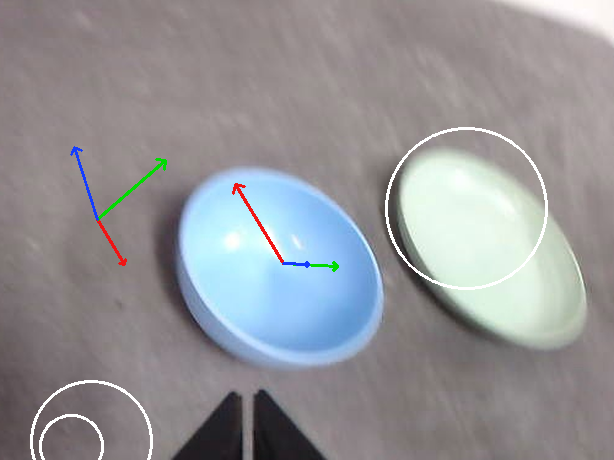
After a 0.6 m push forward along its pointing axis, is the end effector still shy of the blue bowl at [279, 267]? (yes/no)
no
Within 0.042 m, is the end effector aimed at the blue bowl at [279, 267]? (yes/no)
no
